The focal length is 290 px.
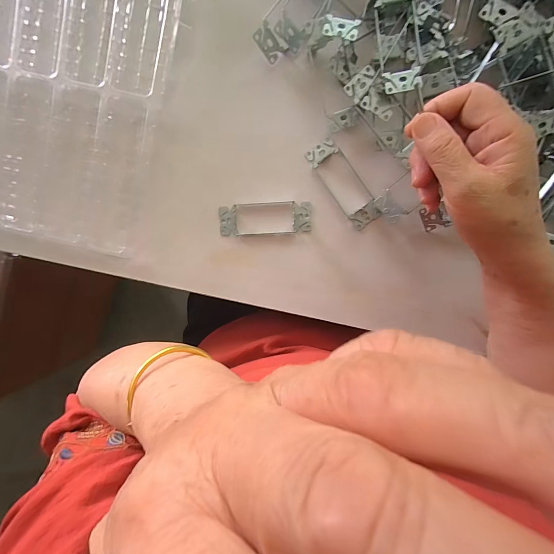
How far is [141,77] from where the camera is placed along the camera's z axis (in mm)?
332

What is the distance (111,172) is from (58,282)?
69.5cm

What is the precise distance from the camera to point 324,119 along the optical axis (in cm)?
32.2

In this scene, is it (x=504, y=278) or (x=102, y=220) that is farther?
(x=102, y=220)

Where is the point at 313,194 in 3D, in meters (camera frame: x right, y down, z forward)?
(0.041, -0.094, 0.336)

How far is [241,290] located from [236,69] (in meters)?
0.25

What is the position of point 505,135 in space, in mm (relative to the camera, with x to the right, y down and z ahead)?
(160, -99, 206)

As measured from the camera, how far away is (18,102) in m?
0.34

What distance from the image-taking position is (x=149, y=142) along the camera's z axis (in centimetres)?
33.4

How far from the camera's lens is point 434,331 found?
34.8 centimetres

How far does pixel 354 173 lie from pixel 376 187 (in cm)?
2.9

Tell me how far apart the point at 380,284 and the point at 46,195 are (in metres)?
0.42

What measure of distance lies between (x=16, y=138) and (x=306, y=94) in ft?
1.11

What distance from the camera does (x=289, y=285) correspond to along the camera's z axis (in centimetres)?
35.1

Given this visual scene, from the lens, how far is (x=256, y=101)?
335mm

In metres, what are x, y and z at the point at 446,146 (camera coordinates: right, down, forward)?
(0.123, -0.094, 0.214)

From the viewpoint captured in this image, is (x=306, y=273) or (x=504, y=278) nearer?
(x=504, y=278)

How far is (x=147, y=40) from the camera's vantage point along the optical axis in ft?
1.07

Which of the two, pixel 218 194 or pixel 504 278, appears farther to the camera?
pixel 218 194

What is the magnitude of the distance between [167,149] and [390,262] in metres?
0.29

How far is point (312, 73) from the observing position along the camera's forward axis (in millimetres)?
320
